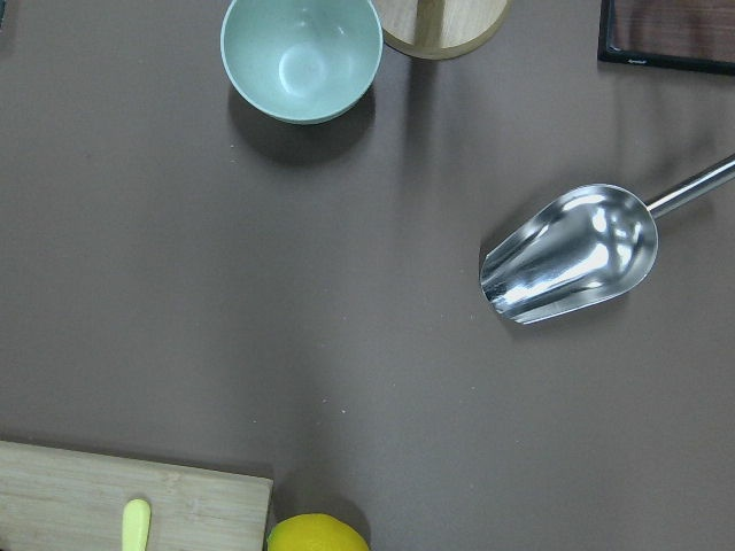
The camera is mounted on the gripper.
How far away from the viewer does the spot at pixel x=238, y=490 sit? roughly 45.4 centimeters
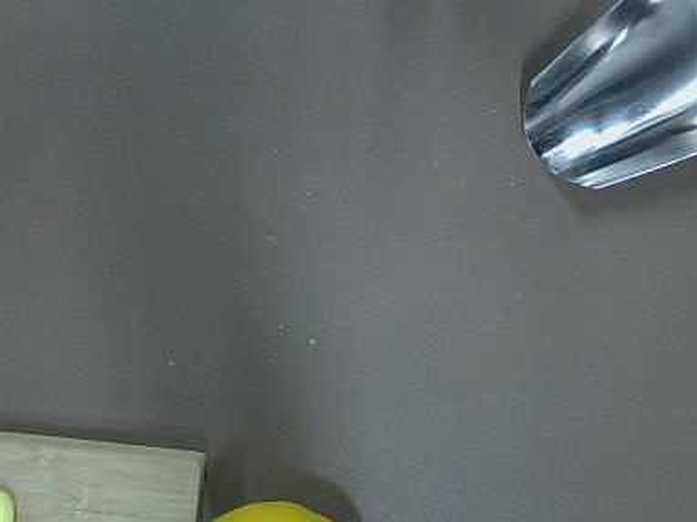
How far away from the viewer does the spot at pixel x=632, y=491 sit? roughly 48.0 centimeters
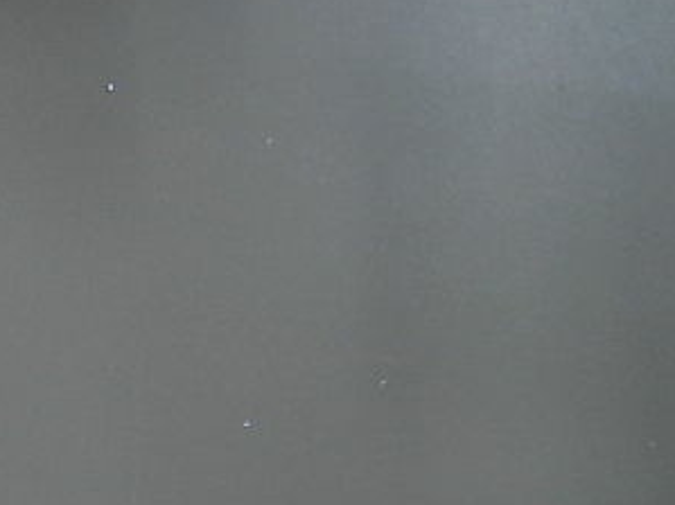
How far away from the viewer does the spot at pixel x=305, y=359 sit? roughly 36.9 centimeters
